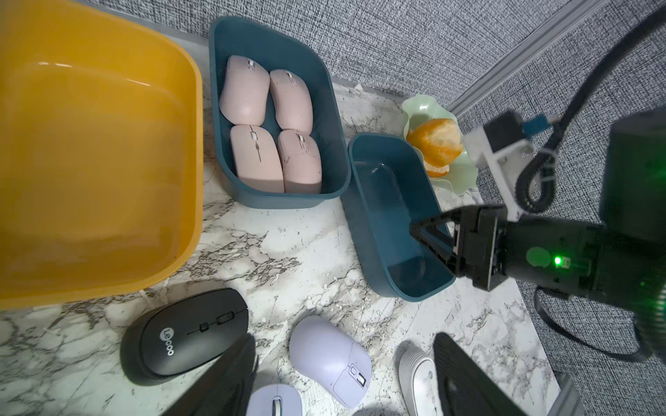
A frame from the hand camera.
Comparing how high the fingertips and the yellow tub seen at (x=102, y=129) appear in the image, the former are lower.
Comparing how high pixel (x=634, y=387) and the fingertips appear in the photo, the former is lower.
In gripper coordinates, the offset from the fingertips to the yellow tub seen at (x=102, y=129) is 23.7 centimetres to the left, 5.2 centimetres up and 18.0 centimetres forward.
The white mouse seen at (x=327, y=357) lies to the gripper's left.
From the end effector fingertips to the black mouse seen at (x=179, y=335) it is 17.0 centimetres.
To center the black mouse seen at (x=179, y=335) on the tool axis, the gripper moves 13.3 centimetres to the left and 8.4 centimetres down.
